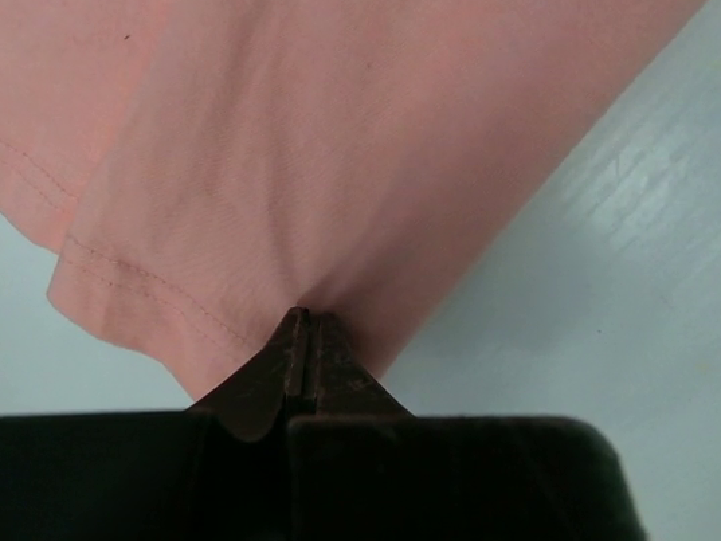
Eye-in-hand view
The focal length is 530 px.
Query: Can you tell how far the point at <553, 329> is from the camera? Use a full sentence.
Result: The picture puts the point at <553, 329> at a depth of 0.132 m.
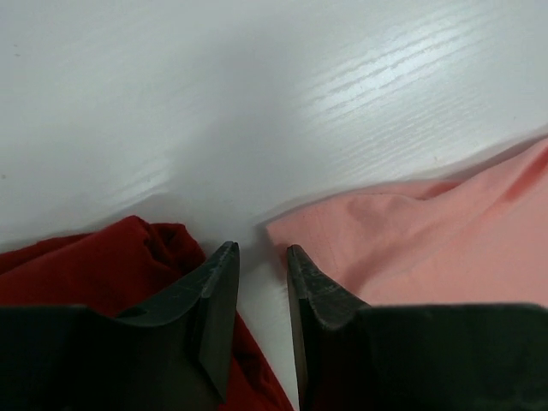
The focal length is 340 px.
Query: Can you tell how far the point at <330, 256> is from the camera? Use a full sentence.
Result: The picture puts the point at <330, 256> at a depth of 0.164 m.
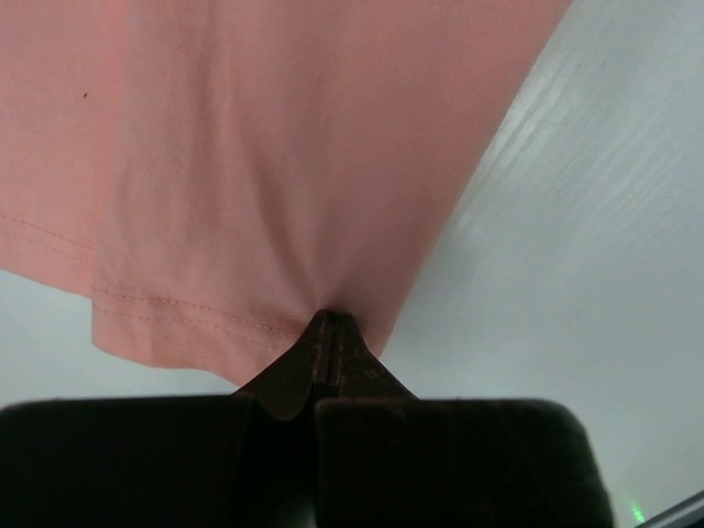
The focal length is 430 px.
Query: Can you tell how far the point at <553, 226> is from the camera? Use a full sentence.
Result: The picture puts the point at <553, 226> at a depth of 0.122 m.
